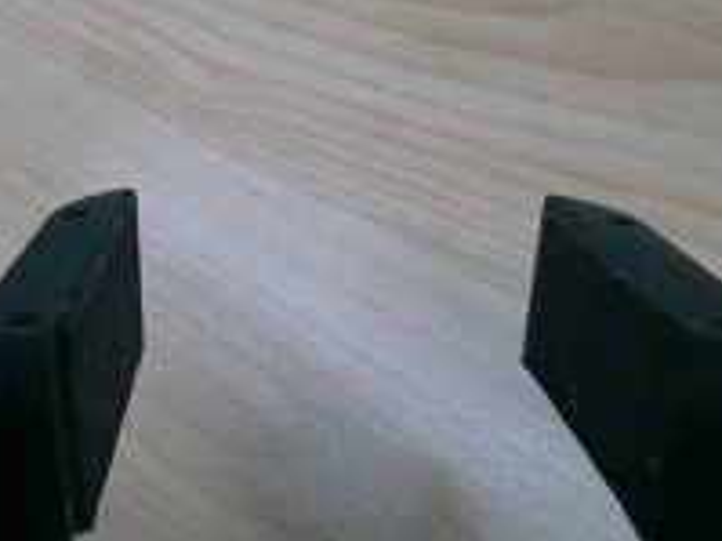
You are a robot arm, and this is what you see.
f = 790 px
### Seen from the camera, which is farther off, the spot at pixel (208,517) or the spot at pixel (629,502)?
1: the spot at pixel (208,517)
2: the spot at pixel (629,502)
1

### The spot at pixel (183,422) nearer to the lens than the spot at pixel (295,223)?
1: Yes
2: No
1

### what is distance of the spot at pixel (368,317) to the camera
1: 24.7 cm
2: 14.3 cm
2

